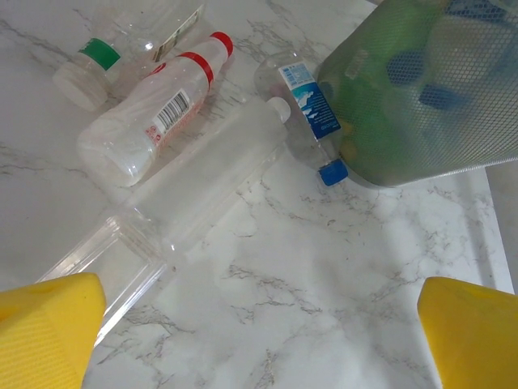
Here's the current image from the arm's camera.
Which half of a non-mirrored copy of this photo contains the red-capped bottle at x=154, y=121, right or left? left
From the camera's view, the space between the blue-capped bottle at x=312, y=113 and the red-capped bottle at x=154, y=121 lies on which side of the blue-capped bottle at x=312, y=113, left or right? left
Going by the picture, should the bin at x=421, y=89 be shifted left or right to make it less off-centre? left
